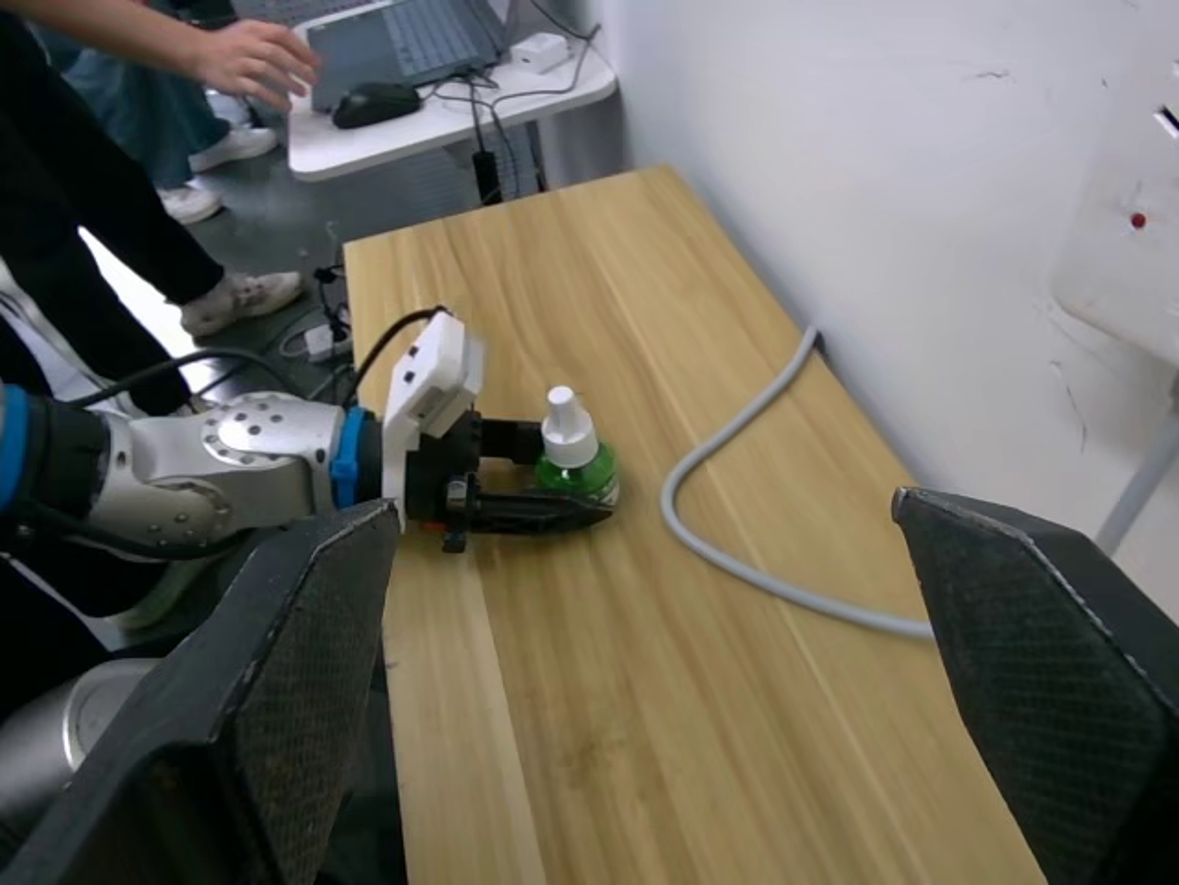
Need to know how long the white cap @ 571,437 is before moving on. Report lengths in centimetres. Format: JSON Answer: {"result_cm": 4}
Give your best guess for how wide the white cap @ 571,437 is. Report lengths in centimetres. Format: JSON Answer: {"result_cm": 3}
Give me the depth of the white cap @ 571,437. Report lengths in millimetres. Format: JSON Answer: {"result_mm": 371}
